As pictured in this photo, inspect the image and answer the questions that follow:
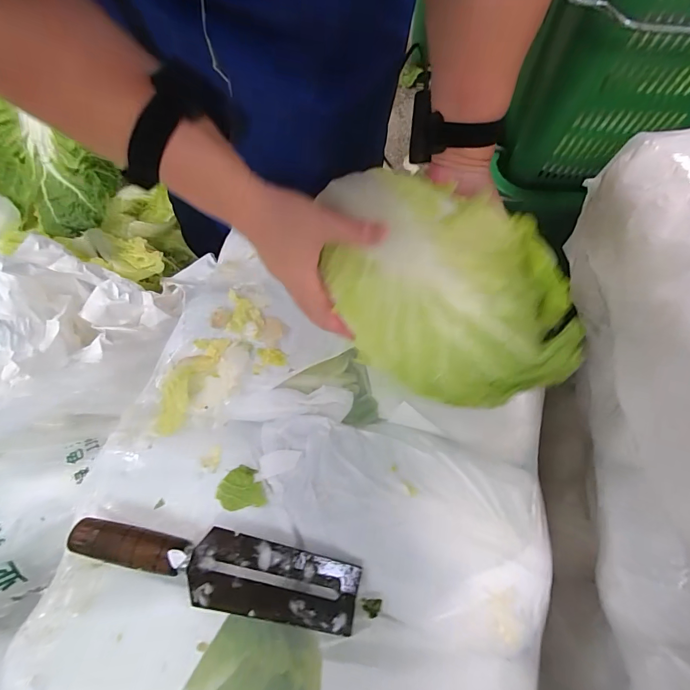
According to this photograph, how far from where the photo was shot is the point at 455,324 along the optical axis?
27.8 centimetres

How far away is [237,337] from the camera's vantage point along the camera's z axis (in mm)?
418

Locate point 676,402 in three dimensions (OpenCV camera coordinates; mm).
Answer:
(203, 36, 223)

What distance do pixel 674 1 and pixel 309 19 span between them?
14.23 inches

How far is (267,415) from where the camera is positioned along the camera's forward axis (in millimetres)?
387

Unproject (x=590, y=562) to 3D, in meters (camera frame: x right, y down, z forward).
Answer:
(0.328, 0.291, 0.487)

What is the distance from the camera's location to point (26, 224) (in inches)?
24.54

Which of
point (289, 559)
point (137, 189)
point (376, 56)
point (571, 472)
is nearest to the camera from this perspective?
point (289, 559)

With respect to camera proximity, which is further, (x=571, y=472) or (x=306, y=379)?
(x=571, y=472)

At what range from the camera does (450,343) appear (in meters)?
0.282

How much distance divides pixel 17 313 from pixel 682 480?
26.56 inches

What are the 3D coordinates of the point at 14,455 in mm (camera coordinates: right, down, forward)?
(-440, 147, 483)

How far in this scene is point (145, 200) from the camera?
73.4cm

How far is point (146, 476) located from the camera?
35.7 centimetres

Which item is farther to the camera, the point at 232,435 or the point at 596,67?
the point at 596,67

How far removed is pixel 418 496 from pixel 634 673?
0.195 m

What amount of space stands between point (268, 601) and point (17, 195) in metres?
0.757

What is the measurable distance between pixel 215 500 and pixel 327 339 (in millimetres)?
199

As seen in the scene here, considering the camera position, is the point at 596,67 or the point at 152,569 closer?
the point at 152,569

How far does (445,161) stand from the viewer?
36.8 cm

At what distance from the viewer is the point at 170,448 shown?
36.7 cm

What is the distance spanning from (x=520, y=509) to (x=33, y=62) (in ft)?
1.599

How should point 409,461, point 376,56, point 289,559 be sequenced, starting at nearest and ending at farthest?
point 289,559 → point 409,461 → point 376,56
